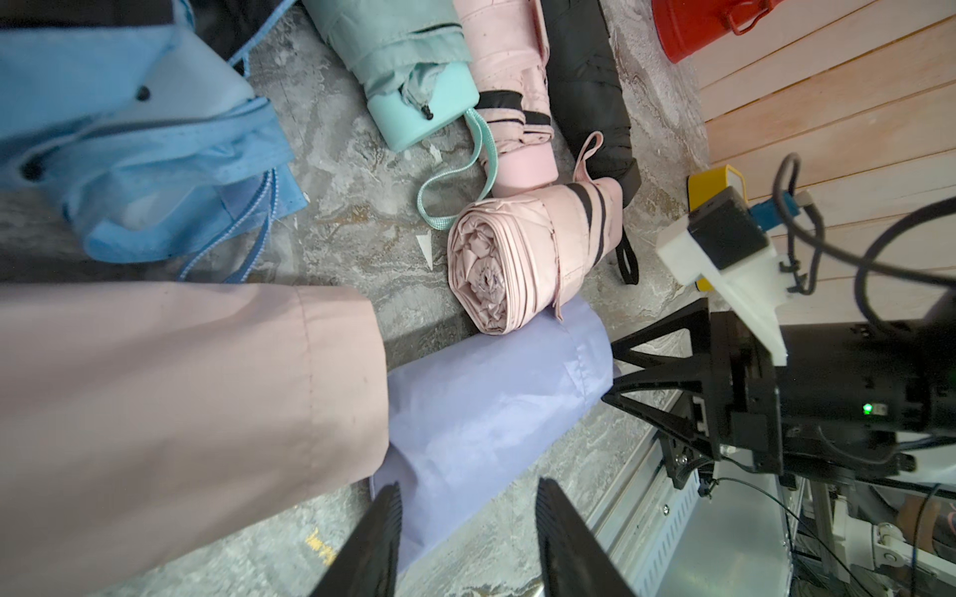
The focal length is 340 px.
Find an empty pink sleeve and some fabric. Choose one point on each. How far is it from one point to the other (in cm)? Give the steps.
Empty pink sleeve: pixel (181, 403), depth ~ 9.1 cm
Fabric: pixel (465, 414), depth ~ 14.6 cm
Gap in the image plane ~ 7.9 cm
Depth gap = 14.6 - 9.1 = 5.5 cm
Total distance = sqrt(gap in the image plane**2 + depth gap**2) = sqrt(7.9**2 + 5.5**2) = 9.6 cm
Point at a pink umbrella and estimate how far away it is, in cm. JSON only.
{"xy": [517, 258], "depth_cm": 16.0}
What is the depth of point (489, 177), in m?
0.184
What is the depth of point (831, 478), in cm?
19.4
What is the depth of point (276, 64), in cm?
14.0
